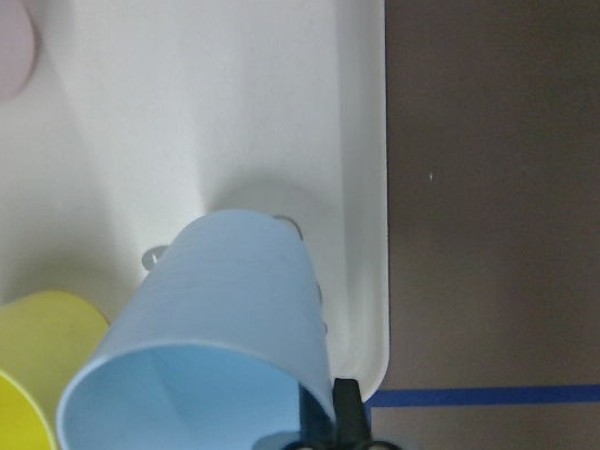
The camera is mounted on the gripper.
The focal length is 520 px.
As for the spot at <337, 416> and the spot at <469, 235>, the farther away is the spot at <469, 235>.
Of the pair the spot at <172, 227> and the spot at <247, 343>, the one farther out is the spot at <172, 227>.
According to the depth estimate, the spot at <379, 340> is 268 mm from the camera.
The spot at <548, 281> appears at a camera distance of 264 mm.
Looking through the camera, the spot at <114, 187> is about 259 mm away.
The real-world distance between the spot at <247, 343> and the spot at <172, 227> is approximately 152 mm.
